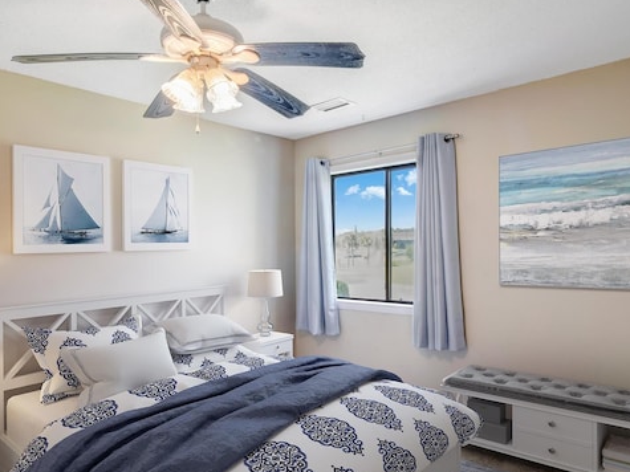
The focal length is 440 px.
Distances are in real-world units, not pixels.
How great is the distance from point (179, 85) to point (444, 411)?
213 centimetres

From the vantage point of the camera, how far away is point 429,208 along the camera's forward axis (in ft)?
12.2

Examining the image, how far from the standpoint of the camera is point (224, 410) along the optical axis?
6.76 feet

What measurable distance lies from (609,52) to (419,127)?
4.85ft

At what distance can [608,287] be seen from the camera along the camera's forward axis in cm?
288

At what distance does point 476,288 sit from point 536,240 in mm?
599

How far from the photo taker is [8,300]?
2906 millimetres

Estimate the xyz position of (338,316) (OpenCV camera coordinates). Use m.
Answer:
(0.25, 0.83, 4.47)

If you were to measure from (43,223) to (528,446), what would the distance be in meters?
3.61

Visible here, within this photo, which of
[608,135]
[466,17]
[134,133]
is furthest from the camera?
[134,133]

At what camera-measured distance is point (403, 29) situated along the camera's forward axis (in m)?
2.42

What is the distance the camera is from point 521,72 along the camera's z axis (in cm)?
304

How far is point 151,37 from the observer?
2.48 m

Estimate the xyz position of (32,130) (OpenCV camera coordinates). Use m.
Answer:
(-1.95, -0.73, 3.04)

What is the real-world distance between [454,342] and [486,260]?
0.71 metres

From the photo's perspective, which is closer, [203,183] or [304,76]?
[304,76]

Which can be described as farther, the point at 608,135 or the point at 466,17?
the point at 608,135

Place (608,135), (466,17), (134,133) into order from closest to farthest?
(466,17), (608,135), (134,133)

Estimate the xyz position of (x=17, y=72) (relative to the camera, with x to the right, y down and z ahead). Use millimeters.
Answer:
(-1994, -1098, 2958)

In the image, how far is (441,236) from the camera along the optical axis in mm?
3635

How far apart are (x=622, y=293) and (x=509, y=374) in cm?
92

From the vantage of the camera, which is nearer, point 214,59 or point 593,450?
point 214,59

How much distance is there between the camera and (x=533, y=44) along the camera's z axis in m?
2.62
